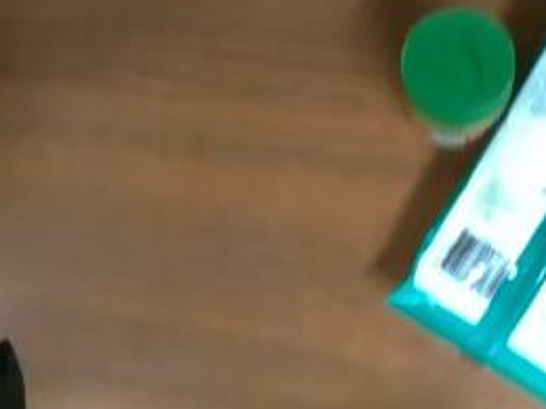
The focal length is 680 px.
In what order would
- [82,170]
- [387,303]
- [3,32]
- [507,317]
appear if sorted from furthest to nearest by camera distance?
[3,32]
[82,170]
[387,303]
[507,317]

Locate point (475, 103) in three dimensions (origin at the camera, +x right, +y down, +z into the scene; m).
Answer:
(0.115, -0.057, 0.374)

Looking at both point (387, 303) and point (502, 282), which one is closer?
point (502, 282)

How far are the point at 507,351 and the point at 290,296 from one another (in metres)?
0.15

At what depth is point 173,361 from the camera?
48.7 cm

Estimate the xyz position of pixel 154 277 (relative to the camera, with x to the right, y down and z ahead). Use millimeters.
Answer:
(-82, 51, 501)

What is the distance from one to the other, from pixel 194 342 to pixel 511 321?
0.21 meters

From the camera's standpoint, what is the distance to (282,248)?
1.572ft

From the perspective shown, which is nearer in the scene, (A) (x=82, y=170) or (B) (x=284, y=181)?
(B) (x=284, y=181)

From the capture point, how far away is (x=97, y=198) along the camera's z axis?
52.4cm

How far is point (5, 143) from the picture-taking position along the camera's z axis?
554mm

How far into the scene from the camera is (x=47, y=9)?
567 millimetres

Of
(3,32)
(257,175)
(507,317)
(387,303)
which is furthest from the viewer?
(3,32)

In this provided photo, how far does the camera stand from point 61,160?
0.54 m

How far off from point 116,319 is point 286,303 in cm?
12.4

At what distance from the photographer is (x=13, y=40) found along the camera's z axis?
1.869 ft

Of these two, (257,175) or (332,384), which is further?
(257,175)

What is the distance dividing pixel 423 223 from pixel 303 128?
10.9 cm

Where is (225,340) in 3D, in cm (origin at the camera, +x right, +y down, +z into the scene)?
(-3.0, 9.2, 47.9)

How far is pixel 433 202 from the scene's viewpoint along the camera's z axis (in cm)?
45.5

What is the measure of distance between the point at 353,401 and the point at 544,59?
9.80 inches

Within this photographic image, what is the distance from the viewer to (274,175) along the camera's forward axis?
490 millimetres

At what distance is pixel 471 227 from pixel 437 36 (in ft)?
0.38
